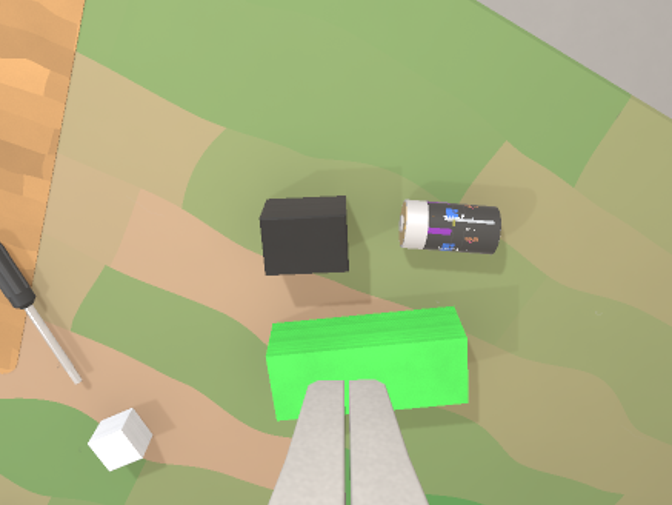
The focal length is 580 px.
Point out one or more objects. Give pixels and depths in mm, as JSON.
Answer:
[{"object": "cube", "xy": [120, 439], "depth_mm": 351}, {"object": "battery", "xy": [449, 227], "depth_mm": 299}, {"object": "block", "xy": [305, 236], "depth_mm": 291}, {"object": "screwdriver", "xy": [19, 294], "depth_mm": 327}]

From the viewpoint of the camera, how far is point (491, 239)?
11.85 inches

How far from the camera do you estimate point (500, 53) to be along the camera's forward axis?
0.29 meters

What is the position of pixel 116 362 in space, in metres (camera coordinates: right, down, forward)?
(-0.134, 0.067, 0.358)

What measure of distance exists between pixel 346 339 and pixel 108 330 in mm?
145

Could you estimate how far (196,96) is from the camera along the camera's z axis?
0.984ft

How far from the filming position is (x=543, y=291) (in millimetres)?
341

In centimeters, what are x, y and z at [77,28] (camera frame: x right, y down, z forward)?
(-12.6, -10.9, 28.8)

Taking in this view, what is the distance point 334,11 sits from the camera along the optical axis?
0.28m

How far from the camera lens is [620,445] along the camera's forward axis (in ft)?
1.26

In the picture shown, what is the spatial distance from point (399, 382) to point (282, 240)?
103 millimetres

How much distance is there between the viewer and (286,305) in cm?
34.4

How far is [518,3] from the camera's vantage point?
43.24 inches
